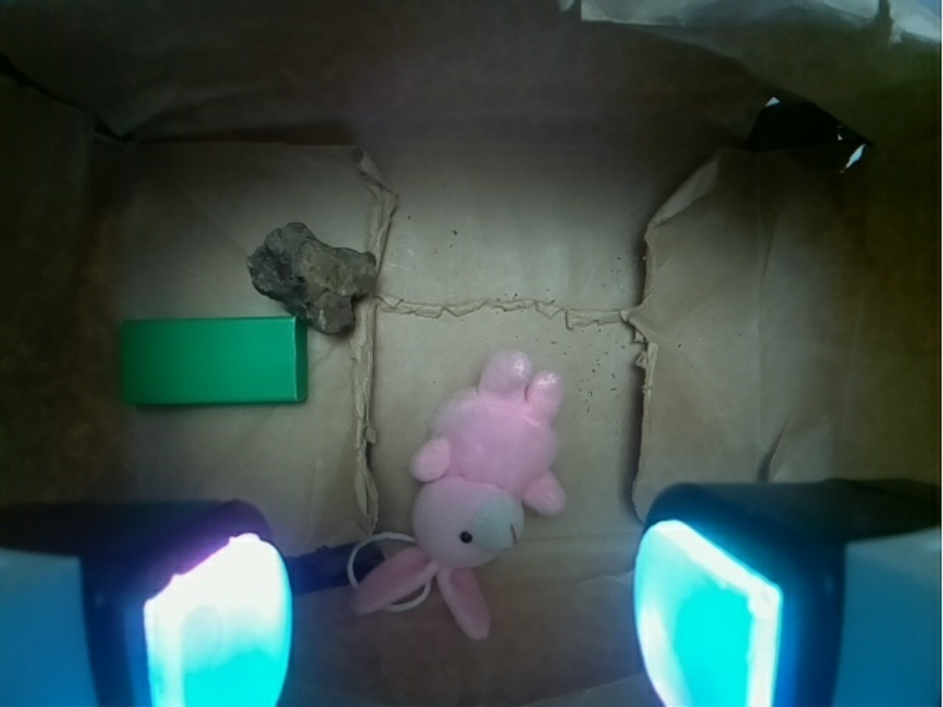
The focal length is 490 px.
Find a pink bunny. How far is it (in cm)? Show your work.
Location: (486, 460)
Edges: (412, 467), (522, 529)
Span in the image = √((522 − 412)² + (529 − 467)²) = 126 px
Real span ≈ 4.2 cm
Depth = focal length × real span ÷ span in the image = 490 × 4.2 ÷ 126 = 16.3 cm
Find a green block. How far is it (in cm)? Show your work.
Location: (179, 361)
Edges: (123, 363), (305, 359)
Span in the image = √((305 − 123)² + (363 − 359)²) = 182 px
Real span ≈ 6.5 cm
Depth = focal length × real span ÷ span in the image = 490 × 6.5 ÷ 182 = 17.5 cm
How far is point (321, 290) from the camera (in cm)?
15.7
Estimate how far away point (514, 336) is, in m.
0.19
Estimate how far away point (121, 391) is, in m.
0.17
